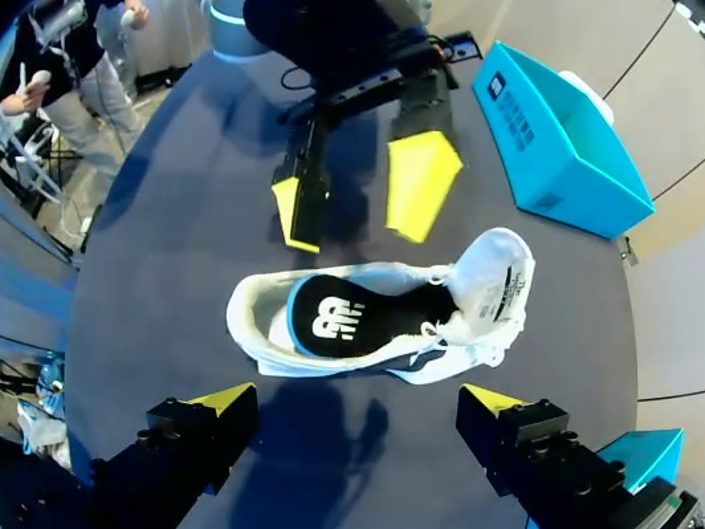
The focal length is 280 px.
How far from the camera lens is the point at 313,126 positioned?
149mm

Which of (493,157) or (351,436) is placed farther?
(493,157)

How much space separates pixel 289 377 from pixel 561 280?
403 millimetres

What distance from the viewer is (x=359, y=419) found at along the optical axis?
24.5 cm

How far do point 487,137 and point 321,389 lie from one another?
490mm

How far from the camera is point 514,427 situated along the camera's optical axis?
0.057m

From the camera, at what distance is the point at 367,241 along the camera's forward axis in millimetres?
318

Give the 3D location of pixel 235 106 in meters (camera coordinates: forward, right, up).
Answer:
(0.389, -0.198, 0.270)

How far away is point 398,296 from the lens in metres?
0.212

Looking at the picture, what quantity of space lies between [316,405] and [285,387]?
34mm

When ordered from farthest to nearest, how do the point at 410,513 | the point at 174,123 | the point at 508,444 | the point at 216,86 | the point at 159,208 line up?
the point at 216,86 → the point at 174,123 → the point at 159,208 → the point at 410,513 → the point at 508,444

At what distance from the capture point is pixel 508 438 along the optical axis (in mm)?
58

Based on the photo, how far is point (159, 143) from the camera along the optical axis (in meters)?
0.346

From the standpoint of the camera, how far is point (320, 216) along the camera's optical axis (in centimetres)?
14.4

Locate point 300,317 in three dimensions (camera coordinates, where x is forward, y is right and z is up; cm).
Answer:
(17.5, -3.4, -3.4)

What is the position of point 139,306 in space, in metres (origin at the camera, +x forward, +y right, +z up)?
(0.254, -0.249, -0.043)

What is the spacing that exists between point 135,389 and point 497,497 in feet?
1.472

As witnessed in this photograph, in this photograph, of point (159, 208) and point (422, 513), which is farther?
point (159, 208)

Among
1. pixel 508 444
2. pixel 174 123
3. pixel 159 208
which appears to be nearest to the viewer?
pixel 508 444

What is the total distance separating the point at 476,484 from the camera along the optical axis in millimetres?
223

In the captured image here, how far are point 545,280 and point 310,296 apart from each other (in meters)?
0.345

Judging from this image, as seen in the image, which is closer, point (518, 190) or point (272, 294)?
point (272, 294)

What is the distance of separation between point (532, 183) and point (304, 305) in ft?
1.214
